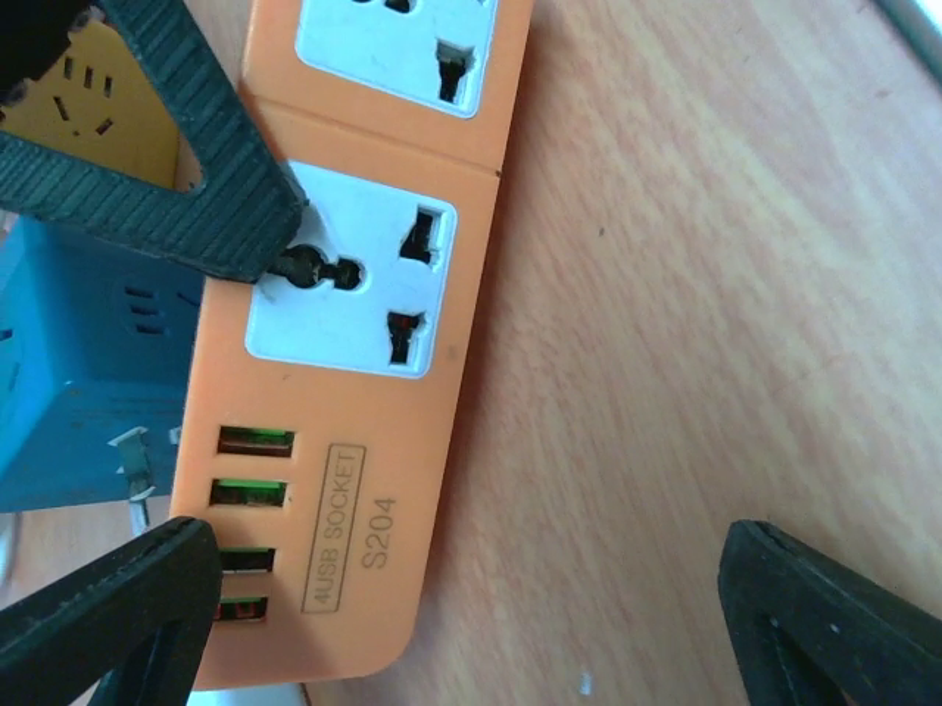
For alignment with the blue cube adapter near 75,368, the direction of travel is left.
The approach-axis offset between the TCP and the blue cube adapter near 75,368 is 38 mm.
